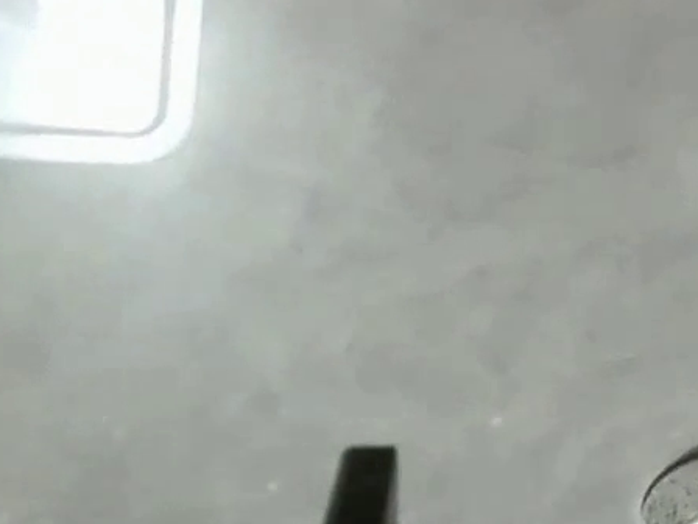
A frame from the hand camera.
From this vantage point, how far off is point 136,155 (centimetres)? Depth: 49.8 cm.
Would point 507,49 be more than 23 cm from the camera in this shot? Yes.
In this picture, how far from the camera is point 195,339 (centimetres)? 56.5 cm from the camera.
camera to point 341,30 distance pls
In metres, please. Estimated at 0.485 m.
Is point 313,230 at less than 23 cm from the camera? No.
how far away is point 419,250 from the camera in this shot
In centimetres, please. The depth is 55.4 cm.
